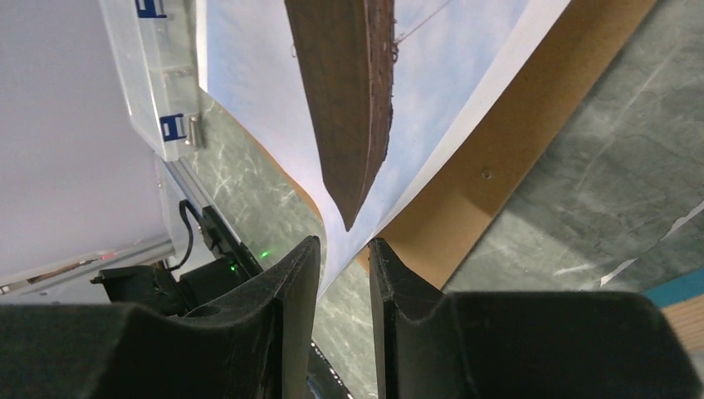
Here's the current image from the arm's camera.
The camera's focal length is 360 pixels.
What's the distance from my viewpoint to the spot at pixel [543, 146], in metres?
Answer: 0.138 m.
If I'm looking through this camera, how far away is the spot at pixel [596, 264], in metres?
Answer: 0.139 m.
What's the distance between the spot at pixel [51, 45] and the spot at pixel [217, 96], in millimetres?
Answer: 243 mm.
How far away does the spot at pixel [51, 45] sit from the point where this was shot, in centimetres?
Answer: 40.4 cm.
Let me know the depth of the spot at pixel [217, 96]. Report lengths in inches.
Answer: 13.1 in.
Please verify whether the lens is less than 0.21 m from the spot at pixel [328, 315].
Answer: No.
